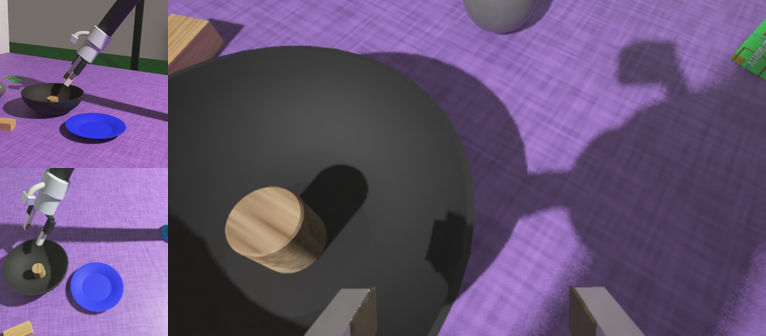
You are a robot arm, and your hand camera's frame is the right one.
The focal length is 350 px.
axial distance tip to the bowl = 0.095 metres
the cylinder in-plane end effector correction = left by 0.087 metres, up by 0.016 metres
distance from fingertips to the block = 0.263 metres
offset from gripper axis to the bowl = left by 0.080 metres, up by 0.038 metres
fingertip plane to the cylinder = 0.038 metres
